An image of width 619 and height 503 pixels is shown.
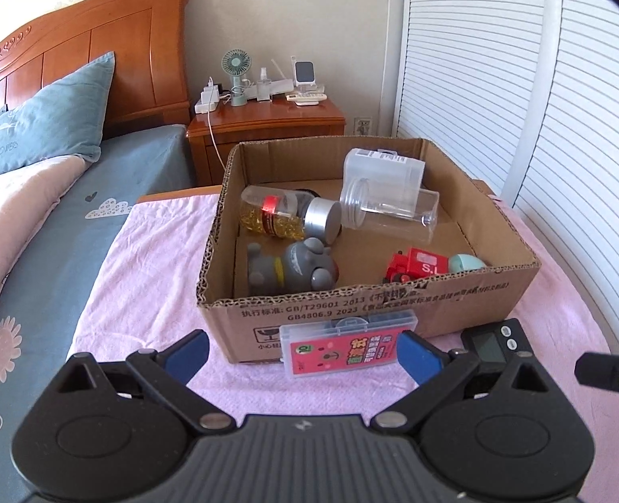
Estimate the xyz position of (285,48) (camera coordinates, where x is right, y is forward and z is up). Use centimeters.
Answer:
(-8.8, 98.1, 80.3)

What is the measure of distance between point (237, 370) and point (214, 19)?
1.20 m

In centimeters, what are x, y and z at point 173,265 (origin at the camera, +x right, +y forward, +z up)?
(-14.2, 28.9, -1.4)

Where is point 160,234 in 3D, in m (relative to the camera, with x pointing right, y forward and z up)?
(-0.177, 0.324, 0.021)

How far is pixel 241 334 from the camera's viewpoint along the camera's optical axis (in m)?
0.18

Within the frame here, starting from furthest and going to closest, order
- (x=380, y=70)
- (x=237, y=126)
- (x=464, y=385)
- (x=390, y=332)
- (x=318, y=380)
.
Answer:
(x=380, y=70), (x=237, y=126), (x=318, y=380), (x=390, y=332), (x=464, y=385)

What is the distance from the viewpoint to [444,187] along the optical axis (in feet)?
1.08

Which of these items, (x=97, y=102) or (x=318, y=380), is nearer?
(x=318, y=380)

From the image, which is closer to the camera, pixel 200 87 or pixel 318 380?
pixel 318 380

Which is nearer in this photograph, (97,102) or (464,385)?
(464,385)

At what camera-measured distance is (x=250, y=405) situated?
188 mm

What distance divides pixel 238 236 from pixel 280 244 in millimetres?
45

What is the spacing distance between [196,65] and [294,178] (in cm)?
93.7

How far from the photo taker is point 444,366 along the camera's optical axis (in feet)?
0.31

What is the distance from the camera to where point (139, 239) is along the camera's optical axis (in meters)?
0.32

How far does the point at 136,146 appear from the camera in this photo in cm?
75.3

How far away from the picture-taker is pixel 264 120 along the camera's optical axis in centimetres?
80.6

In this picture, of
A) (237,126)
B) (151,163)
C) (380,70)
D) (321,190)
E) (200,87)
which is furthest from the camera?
(380,70)

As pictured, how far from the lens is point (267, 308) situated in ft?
0.54

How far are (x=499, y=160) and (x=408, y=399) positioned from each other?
2.550 feet

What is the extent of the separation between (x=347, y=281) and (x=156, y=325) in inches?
6.83

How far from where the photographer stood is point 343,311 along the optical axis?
177 mm

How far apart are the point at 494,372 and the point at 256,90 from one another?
1.09m
